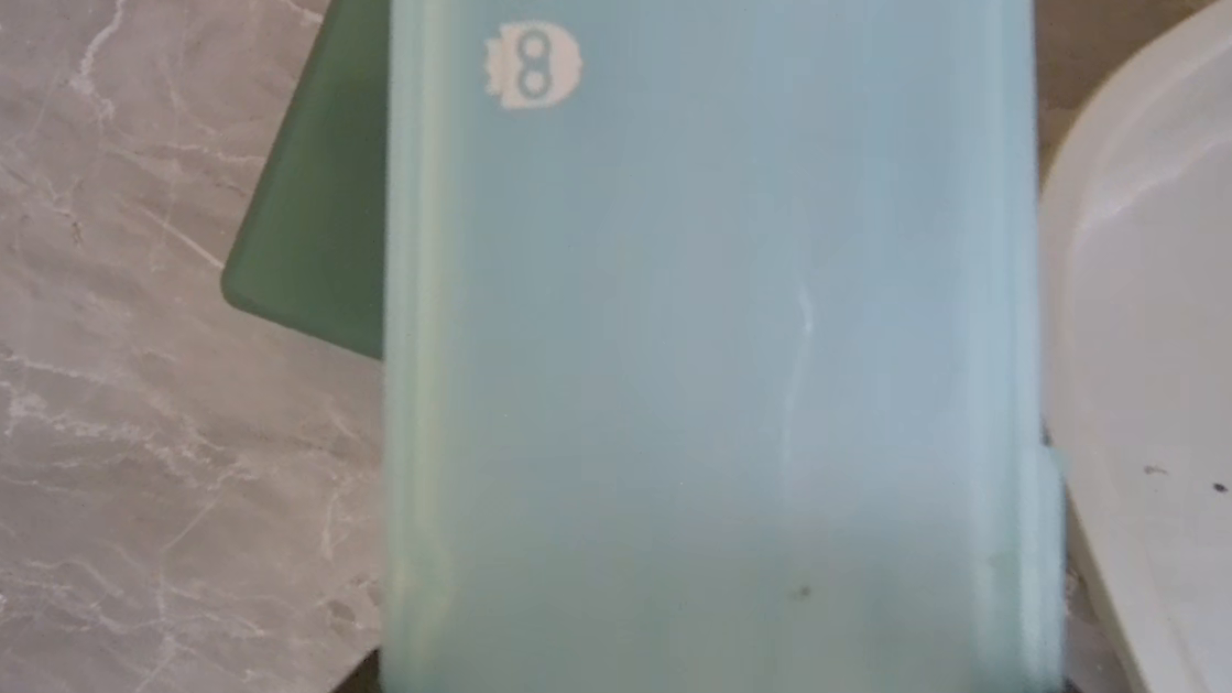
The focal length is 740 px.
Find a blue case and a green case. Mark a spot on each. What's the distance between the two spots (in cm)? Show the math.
Blue case: at (727, 490), depth ~ 7.5 cm
Green case: at (308, 247), depth ~ 17.9 cm
Offset across the image ~ 10.0 cm
Depth offset = 17.9 - 7.5 = 10.4 cm
Straight-line distance = sqrt(offset across the image**2 + depth offset**2) = sqrt(10.0**2 + 10.4**2) = 14.4 cm
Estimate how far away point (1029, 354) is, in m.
0.078
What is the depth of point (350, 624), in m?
0.191
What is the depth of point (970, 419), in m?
0.076
